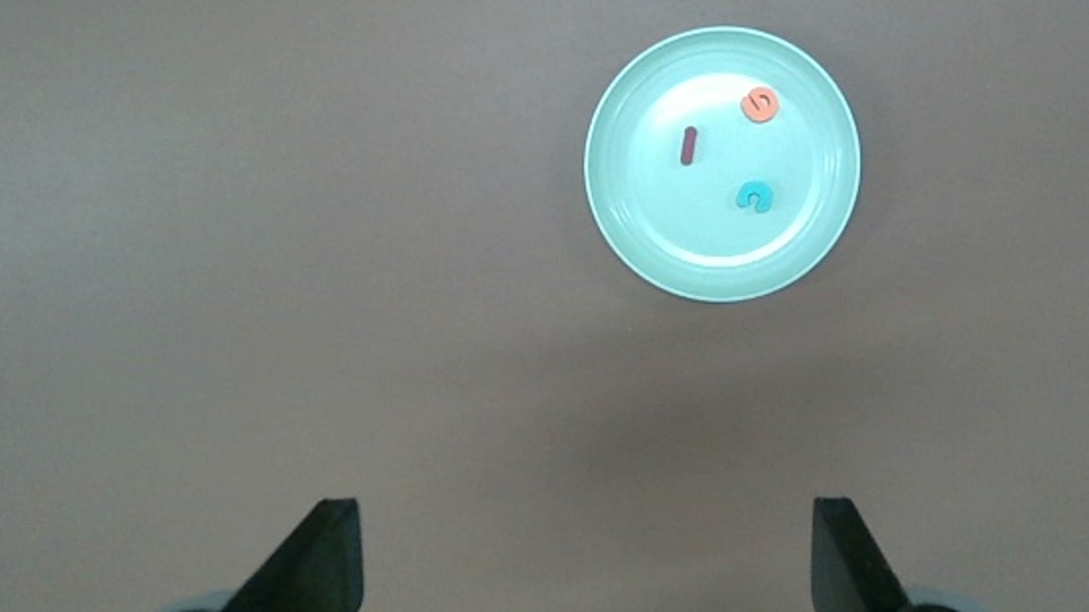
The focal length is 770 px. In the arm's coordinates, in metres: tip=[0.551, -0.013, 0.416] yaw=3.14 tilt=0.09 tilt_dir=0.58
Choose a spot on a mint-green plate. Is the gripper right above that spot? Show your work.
Mint-green plate: at (695, 228)
Going straight down, the gripper lands at: (664, 233)
Error right in the image ≈ 0.023 m
Error up in the image ≈ 0.004 m
Image right, in the arm's axes = (cos(yaw), sin(yaw)) = (cos(3.14), sin(3.14)) = (-1.000, 0.002)
Image up, in the arm's axes = (-sin(yaw), cos(yaw)) = (-0.002, -1.000)
Move = error right · image right + error up · image up = 0.023 · (-1.000, 0.002) + 0.004 · (-0.002, -1.000) = (-0.023, -0.004) m
Goal = tip + move = (0.551, -0.013) + (-0.023, -0.004) = (0.528, -0.017) m
Distance to move = √((-0.023)² + (-0.004)²) = 0.023 m
Lined up (within 0.02 m)? 0.023 ≥ 0.02, so no
